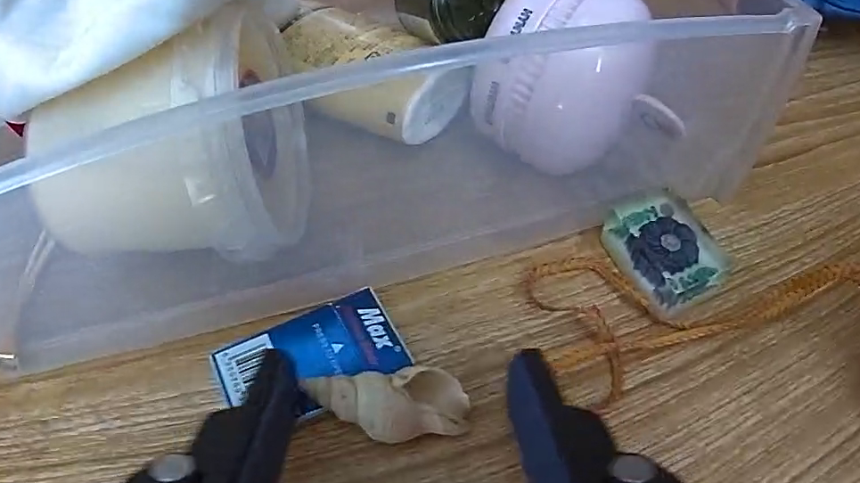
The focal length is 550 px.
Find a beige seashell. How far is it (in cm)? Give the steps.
Location: (407, 404)
Edge pixels: (333, 413), (468, 397)
Size in pixels = √((468 - 333)² + (413 - 397)²) = 136 px
Actual size ≈ 3.2 cm
Depth = focal length · actual size / size in pixels = 550 · 3.2 / 136 = 12.9 cm
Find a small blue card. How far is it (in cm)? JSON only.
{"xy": [348, 335], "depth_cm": 13.8}
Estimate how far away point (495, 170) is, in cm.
12.6
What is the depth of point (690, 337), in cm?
13.9
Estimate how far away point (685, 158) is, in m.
0.149
